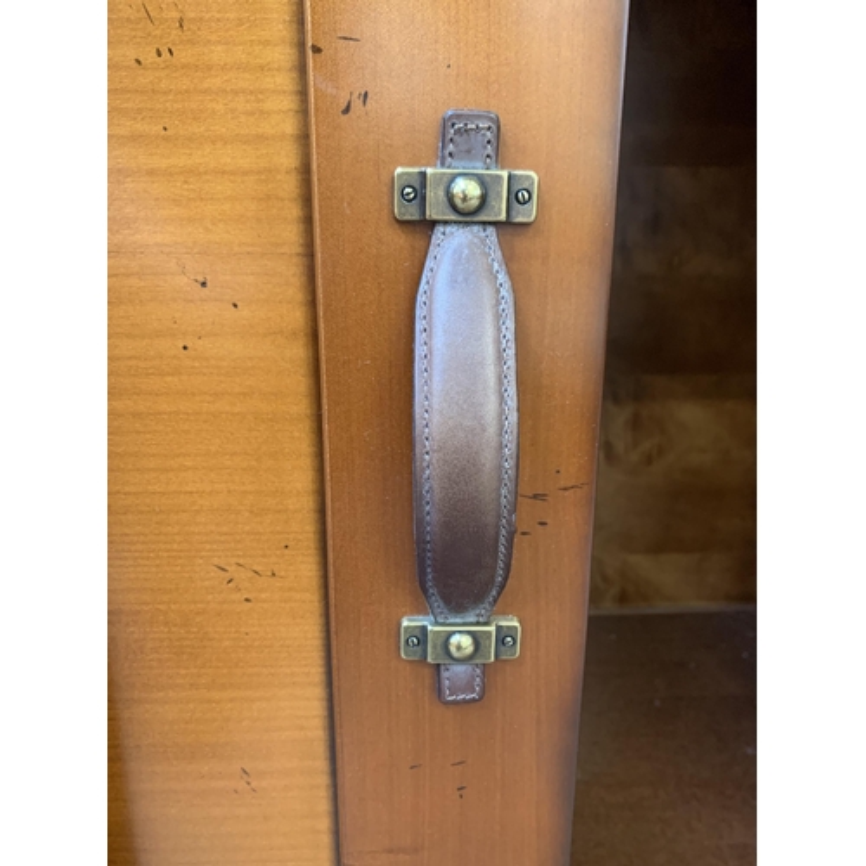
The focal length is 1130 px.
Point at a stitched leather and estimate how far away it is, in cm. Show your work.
Position in the image: (466, 413)
Opposite edges: (461, 698), (466, 111)
Size in pixels = √((466 − 461)² + (698 − 111)²) = 587 px
True size ≈ 21.6 cm
Distance = focal length × true size / size in pixels = 1130 × 21.6 / 587 = 41.6 cm
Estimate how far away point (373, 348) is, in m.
0.438
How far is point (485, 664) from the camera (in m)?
0.464
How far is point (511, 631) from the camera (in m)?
0.460
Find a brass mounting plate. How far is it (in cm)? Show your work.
Position in the image: (439, 208)
Opposite edges: (394, 193), (537, 196)
Size in pixels = √((537 − 394)² + (196 − 193)²) = 143 px
True size ≈ 5.4 cm
Distance = focal length × true size / size in pixels = 1130 × 5.4 / 143 = 42.7 cm
